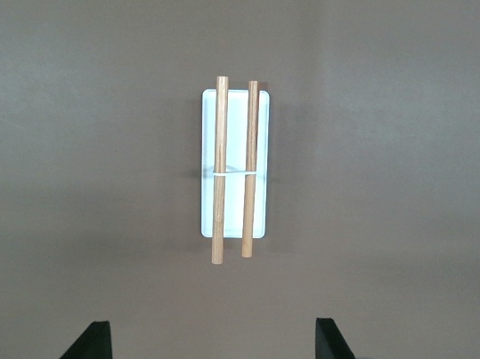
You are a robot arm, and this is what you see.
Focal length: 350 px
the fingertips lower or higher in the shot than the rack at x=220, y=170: lower
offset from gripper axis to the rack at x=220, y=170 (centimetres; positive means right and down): -1.1, -7.0
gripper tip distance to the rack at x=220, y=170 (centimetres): 29.0
